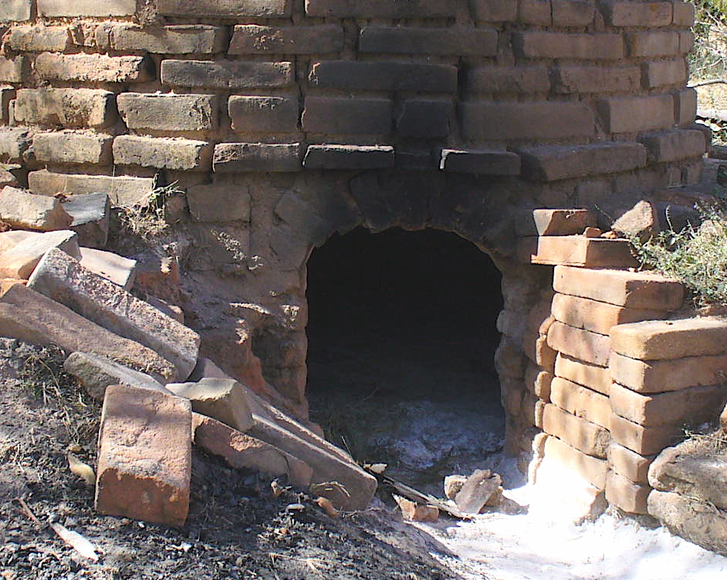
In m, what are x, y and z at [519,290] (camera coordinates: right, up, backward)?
(0.75, 0.00, -4.78)

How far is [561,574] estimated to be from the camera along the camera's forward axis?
148 inches

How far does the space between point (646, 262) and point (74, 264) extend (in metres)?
2.35

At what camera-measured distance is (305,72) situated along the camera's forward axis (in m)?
4.34

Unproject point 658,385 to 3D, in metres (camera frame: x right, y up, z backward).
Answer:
(1.12, -0.36, -3.81)

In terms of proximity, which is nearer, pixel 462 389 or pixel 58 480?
pixel 58 480

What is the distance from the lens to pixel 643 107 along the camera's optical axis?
4904mm

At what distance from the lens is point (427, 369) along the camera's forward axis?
619 cm

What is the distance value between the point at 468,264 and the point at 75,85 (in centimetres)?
324

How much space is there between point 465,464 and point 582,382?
98 cm

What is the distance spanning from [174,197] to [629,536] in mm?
2402

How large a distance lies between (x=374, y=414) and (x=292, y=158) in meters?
1.81

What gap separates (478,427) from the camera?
5477 mm

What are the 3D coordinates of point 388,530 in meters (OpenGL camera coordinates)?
(0.08, -0.80, -3.38)

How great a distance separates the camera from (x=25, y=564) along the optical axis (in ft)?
8.06

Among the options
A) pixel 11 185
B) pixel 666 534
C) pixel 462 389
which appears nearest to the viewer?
pixel 666 534

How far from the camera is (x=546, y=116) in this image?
4.54 metres

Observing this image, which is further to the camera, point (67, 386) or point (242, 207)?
point (242, 207)

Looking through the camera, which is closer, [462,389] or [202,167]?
[202,167]

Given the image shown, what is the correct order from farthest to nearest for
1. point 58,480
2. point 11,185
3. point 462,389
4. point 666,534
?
point 462,389 → point 11,185 → point 666,534 → point 58,480

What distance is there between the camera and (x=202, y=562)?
263cm

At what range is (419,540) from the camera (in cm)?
356

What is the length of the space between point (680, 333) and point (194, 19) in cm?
245
